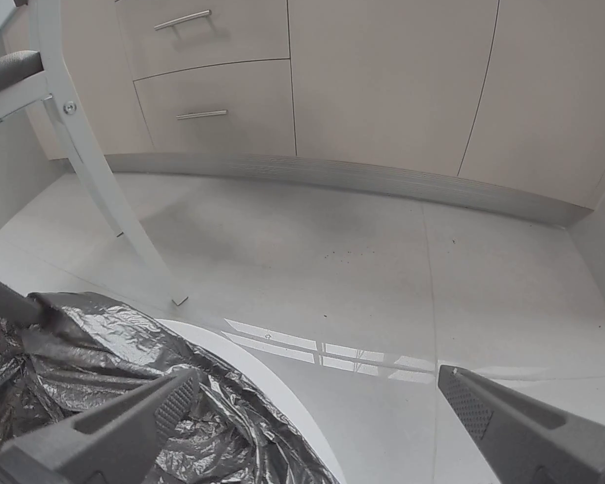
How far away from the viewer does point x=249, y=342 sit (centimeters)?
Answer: 38 centimeters, roughly.
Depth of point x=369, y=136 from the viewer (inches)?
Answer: It's roughly 20 inches from the lens.
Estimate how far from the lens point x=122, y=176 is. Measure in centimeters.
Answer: It's 86 centimeters away.
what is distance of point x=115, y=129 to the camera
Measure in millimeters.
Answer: Point x=115, y=129 sits about 671 millimeters away.
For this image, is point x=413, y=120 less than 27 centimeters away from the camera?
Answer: No
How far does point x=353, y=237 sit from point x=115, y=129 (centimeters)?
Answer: About 81 centimeters, straight-line.
